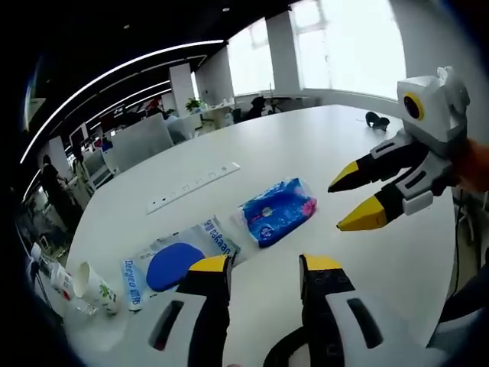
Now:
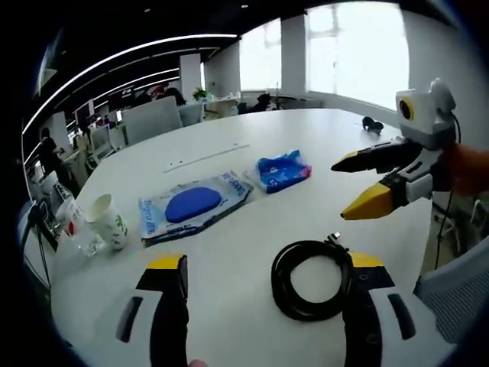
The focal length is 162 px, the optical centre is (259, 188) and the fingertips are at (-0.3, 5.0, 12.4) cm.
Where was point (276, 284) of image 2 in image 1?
out of view
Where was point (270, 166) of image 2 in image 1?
[261, 207]
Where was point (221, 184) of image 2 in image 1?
[203, 239]
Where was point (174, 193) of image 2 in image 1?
[154, 250]
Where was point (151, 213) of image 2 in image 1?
[134, 278]
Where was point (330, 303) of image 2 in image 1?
out of view
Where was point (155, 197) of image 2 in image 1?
[136, 256]
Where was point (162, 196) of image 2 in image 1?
[143, 255]
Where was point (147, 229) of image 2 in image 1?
[132, 299]
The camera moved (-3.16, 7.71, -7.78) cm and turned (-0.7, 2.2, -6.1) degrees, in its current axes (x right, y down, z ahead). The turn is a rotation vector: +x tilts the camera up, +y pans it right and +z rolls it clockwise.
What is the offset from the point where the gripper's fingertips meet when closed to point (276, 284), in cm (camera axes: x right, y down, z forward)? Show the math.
Match in image 1: out of view, so can't triangulate
Depth ≈ 16.1 cm
Right of the camera ≈ 1.9 cm
Down from the camera ≈ 10.8 cm
Offset = (right, down, depth) - fingertips = (1.9, 10.8, 16.1) - (-0.3, 5.0, 12.4) = (2.2, 5.8, 3.7) cm
Between the fingers? no
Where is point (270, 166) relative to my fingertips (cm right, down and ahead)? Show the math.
Match in image 1: (261, 207)
Lens distortion: small
Without the rotation = (261, 207) rotated by (0.7, -2.2, 6.1) degrees = (253, 205)
Shift in y = 205 - 166 = 39 px
Pixels from centre = 205 - 188 = 17 px
Depth = (focal length * move down - pixels from centre * move ahead) / shift = (162 * 7.71 - 17 * (-7.78)) / 39 = (1249.02 - (-132.26)) / 39 = 1381.28 / 39 = 35.4 cm
Right of the camera = (x - centre x) * depth / focal length = (270 - 259) * 35.4 / 162 = 2.4 cm
Down from the camera = (y - centre y) * depth / focal length = (166 - 188) * 35.4 / 162 = -4.8 cm
Offset = (right, down, depth) - fingertips = (2.4, -4.8, 35.4) - (-0.3, 5.0, 12.4) = (2.7, -9.8, 23.0) cm
Between the fingers? no
